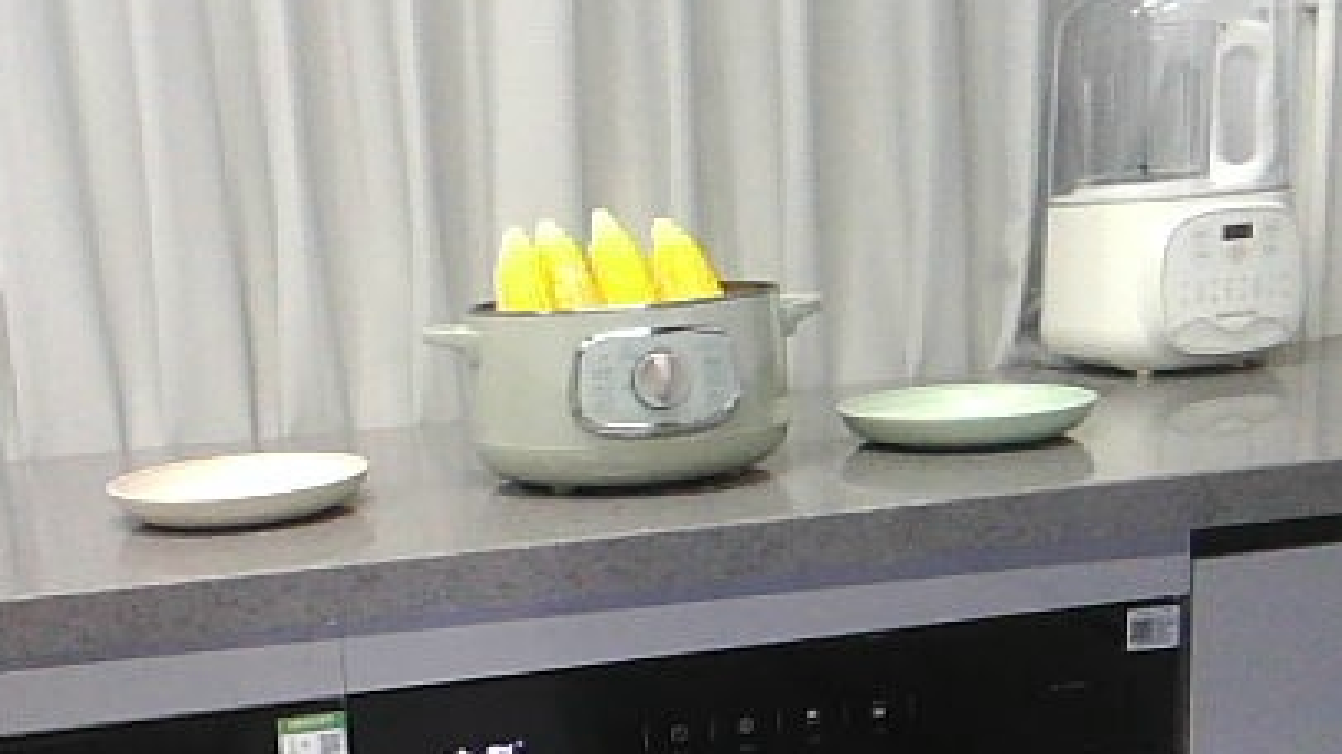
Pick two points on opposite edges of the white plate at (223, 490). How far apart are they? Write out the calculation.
Physical size ≈ 17.8 cm
Edge pixels: (114, 498), (361, 481)
Apparent size = √((361 − 114)² + (498 − 481)²) = 248 px
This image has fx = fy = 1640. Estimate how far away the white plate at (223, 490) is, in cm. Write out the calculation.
Depth = focal length × physical size ÷ apparent size = 1640 × 17.8 ÷ 248 = 117.7 cm
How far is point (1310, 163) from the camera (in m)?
1.745
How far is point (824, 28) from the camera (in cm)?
167.8
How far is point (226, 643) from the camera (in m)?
1.047
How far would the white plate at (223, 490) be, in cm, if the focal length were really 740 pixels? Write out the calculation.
Depth = focal length × physical size ÷ apparent size = 740 × 17.8 ÷ 248 = 53.1 cm
